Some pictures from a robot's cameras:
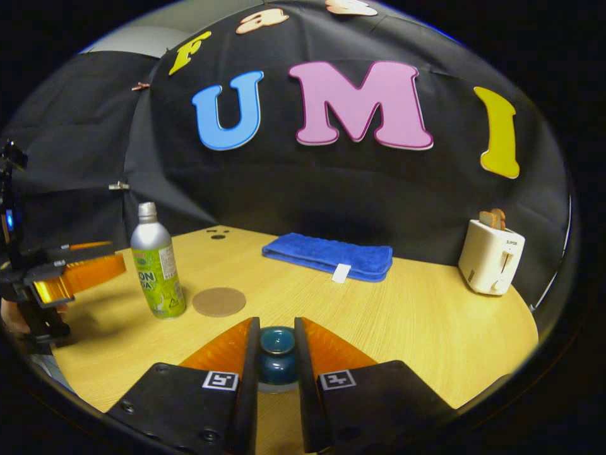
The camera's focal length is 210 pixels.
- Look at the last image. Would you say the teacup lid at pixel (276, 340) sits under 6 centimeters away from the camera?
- No
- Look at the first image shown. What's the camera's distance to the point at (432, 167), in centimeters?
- About 44.5 centimeters
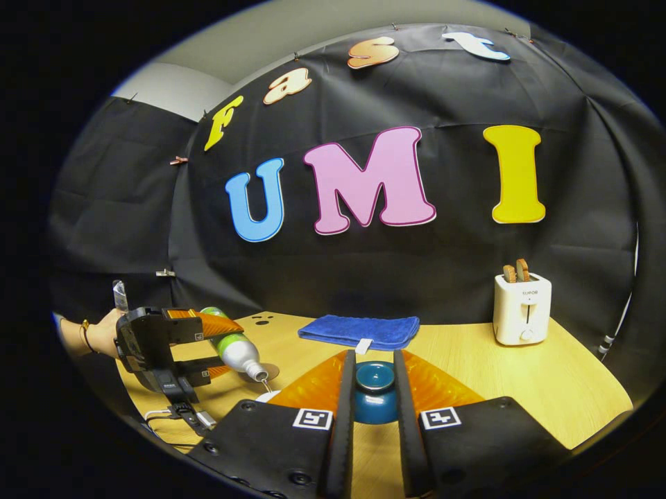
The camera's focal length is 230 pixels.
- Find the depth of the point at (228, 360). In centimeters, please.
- About 27.4 centimeters
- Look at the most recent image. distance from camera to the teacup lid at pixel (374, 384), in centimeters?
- About 9.6 centimeters
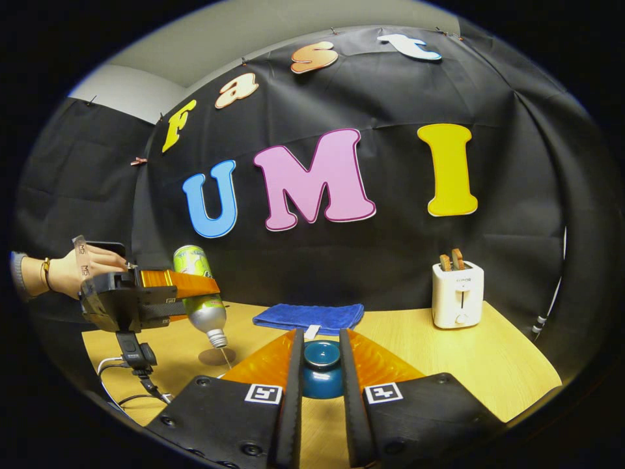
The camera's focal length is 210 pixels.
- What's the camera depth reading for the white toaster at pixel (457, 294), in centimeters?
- About 38.3 centimeters
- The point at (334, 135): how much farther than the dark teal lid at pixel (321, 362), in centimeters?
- About 52.2 centimeters
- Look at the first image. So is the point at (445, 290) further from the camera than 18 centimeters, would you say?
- Yes
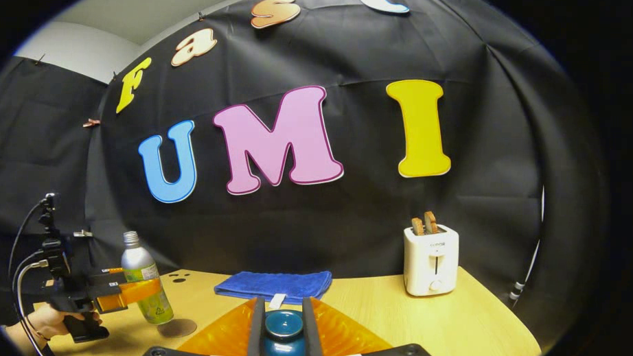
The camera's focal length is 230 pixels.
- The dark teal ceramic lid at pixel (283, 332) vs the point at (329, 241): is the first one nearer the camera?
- Yes
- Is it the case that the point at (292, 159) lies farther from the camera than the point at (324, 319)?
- Yes
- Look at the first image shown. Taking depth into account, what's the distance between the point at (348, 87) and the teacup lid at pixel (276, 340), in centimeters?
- About 65.2 centimeters
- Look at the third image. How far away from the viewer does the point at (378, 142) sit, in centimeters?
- About 56.3 centimeters
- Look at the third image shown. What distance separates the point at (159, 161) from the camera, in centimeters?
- About 103.1 centimeters
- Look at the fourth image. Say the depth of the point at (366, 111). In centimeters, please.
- About 60.1 centimeters
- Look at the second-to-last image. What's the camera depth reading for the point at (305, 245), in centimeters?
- About 72.4 centimeters
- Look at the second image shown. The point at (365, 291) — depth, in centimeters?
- About 71.9 centimeters
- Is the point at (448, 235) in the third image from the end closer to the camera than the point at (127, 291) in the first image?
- No
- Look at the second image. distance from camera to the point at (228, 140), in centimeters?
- About 98.4 centimeters
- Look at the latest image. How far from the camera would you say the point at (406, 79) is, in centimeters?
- About 55.7 centimeters
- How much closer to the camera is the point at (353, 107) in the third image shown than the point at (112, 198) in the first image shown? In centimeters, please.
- 9.2 centimeters
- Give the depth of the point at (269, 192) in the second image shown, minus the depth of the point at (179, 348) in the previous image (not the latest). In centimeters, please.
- 39.3 centimeters
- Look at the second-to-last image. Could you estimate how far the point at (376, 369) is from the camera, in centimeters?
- About 7.9 centimeters
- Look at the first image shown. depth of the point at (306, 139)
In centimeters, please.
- About 56.5 centimeters
